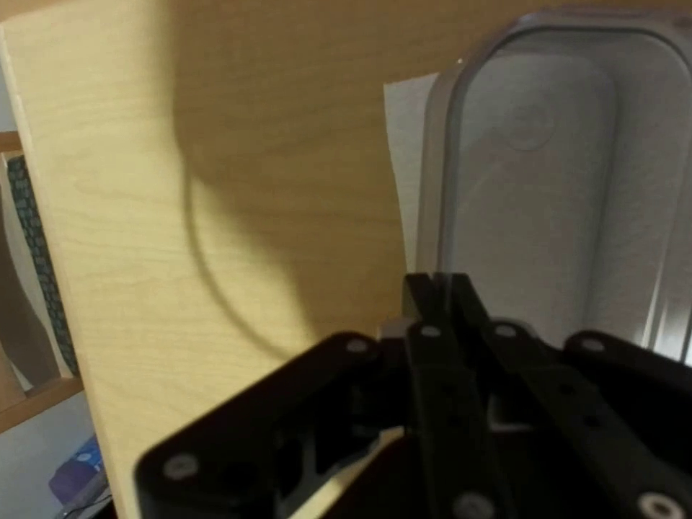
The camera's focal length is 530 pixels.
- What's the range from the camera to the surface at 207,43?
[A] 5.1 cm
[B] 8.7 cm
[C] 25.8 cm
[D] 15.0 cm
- C
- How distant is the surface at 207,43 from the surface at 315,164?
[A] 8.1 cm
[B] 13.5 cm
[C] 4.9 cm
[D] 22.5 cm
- A
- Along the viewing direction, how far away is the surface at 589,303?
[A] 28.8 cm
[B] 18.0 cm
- B
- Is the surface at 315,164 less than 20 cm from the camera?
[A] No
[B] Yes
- A
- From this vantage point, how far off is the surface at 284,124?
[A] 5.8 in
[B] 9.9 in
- B
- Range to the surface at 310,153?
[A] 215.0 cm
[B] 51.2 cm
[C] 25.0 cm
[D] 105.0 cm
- C
